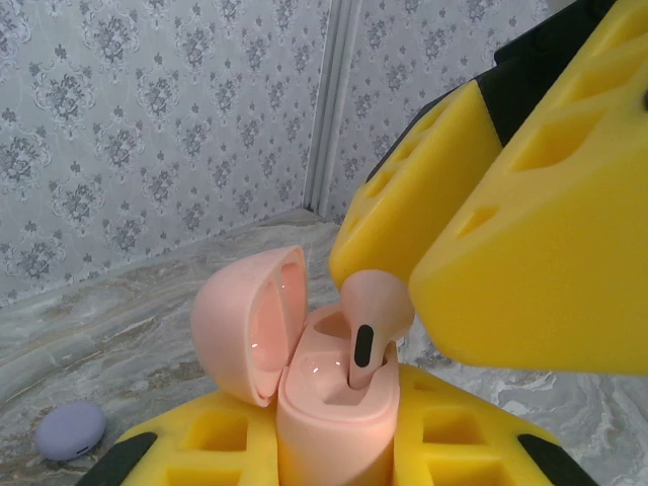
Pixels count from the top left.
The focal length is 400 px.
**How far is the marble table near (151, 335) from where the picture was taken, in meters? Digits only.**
0.456

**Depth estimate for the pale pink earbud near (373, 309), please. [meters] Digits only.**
0.076

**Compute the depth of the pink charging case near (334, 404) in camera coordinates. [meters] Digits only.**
0.066

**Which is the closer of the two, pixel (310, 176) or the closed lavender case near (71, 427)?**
closed lavender case near (71, 427)

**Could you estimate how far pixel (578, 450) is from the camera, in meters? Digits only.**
0.409

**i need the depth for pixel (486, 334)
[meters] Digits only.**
0.053

